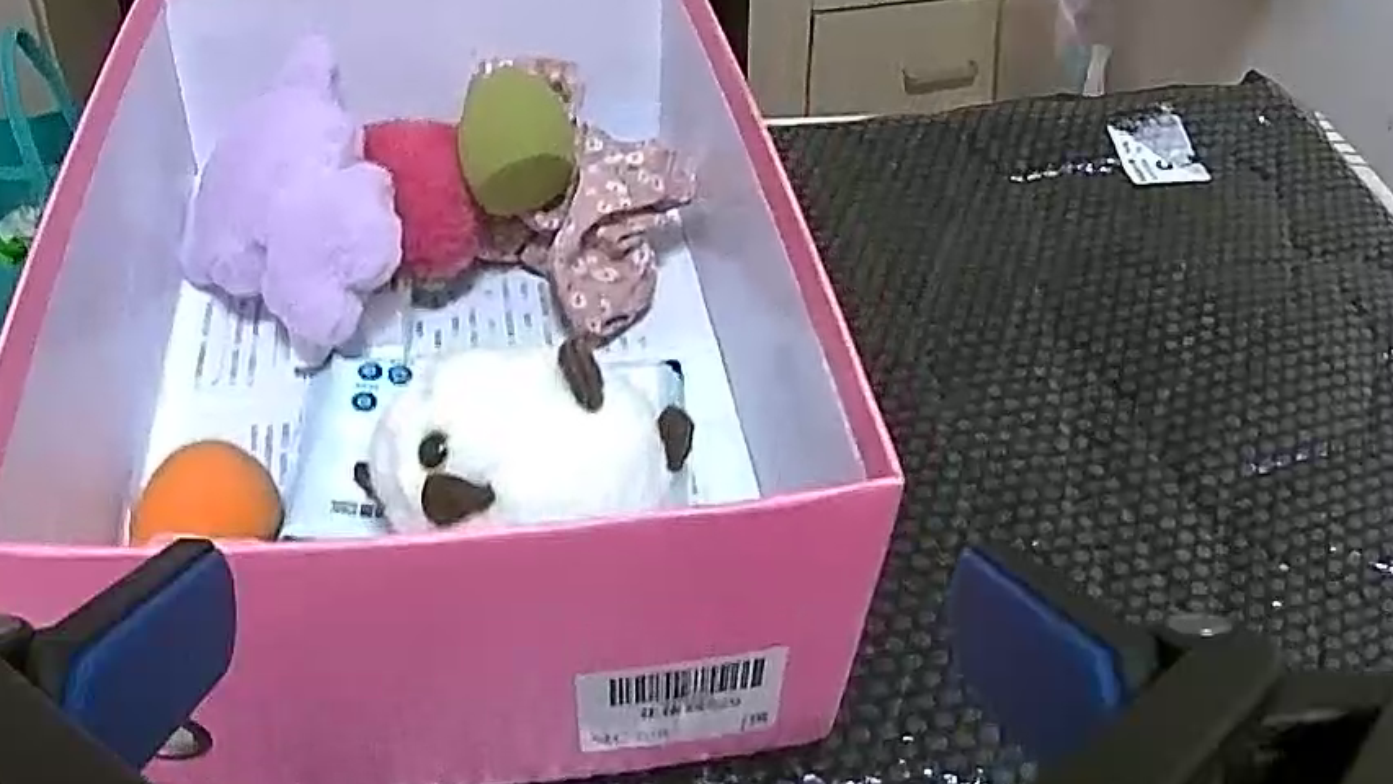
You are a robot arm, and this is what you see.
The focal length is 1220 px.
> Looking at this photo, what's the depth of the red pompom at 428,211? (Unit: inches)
approximately 16.4 in
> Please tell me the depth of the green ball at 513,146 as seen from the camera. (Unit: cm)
approximately 40.6 cm
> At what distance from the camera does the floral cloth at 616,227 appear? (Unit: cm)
approximately 41.7 cm
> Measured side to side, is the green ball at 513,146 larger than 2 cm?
yes
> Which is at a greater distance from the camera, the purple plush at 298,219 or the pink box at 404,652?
the purple plush
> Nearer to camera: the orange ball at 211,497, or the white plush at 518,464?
the white plush
